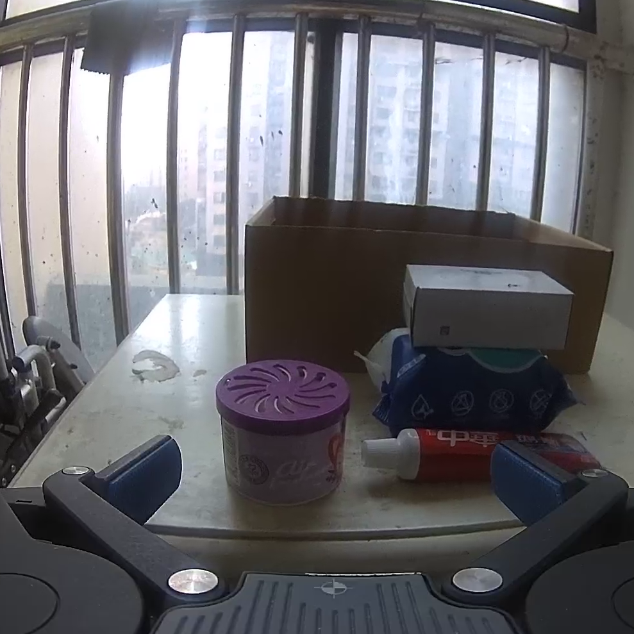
Do you know how wide the purple-lidded tub is, in m? A rough figure will do. Digits only. 0.06
Please report the distance between the lens and the red toothpaste tube. (in m) A rough figure will do. Digits only. 0.23
If I'm looking through this camera, how far away is the cardboard box at [325, 265], in m? A rough figure will do. Digits only. 0.33
Where along the depth axis is the purple-lidded tub, counting from the camera, in m? A rough figure will do. Digits only. 0.21
